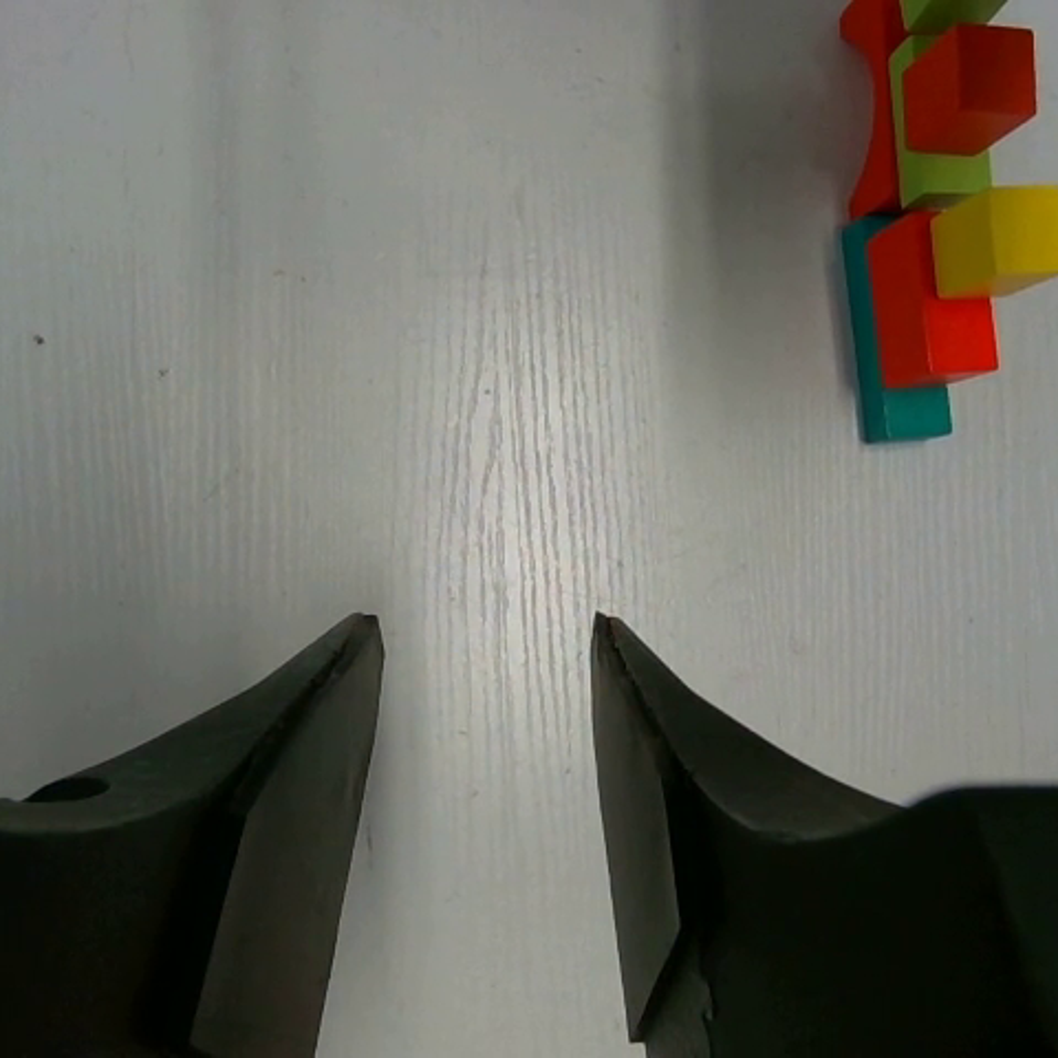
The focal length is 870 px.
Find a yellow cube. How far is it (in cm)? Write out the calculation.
Pixel: (1001, 241)
Edges: (995, 187), (1007, 295)
Span in pixels = sqrt((1007 - 995)^2 + (295 - 187)^2) = 109 px
Real span: about 3.1 cm
Depth = focal length * real span / span in pixels = 870 * 3.1 / 109 = 24.7 cm
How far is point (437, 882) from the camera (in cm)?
26.0
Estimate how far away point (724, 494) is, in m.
0.283
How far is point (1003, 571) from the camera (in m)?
0.303
